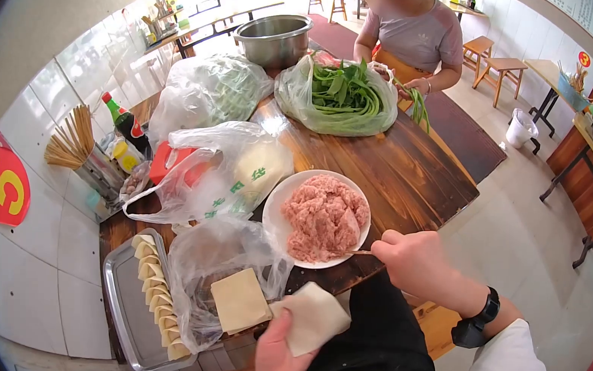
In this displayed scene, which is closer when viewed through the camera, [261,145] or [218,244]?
[261,145]

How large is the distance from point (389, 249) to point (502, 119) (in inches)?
96.80

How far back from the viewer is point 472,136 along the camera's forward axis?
1543mm

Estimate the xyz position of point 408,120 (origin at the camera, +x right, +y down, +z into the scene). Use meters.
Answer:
(0.312, -0.184, 0.579)

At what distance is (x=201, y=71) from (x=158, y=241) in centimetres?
55.2

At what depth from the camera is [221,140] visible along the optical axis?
12.05 inches

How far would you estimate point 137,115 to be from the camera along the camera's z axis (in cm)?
79.2

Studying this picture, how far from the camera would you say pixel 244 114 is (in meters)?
0.63

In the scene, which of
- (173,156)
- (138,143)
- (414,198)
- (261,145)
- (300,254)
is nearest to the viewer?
(261,145)

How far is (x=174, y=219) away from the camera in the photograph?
379 millimetres

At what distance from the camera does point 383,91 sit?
1.892 ft

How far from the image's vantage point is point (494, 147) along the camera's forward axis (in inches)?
56.03

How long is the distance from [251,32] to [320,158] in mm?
643

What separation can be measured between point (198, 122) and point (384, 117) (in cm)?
47.6

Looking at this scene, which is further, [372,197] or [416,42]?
[416,42]

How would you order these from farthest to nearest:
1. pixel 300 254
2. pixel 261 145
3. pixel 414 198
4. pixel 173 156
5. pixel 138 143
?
pixel 138 143 > pixel 173 156 > pixel 414 198 > pixel 300 254 > pixel 261 145

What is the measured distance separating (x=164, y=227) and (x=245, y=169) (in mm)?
299

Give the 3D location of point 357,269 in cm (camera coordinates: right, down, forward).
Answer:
(10.9, 15.2, 39.0)

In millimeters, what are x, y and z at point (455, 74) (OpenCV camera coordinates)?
(648, -458, 705)

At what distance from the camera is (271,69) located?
816mm

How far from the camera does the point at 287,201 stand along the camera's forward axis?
434 mm

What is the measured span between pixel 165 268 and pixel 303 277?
28.3cm
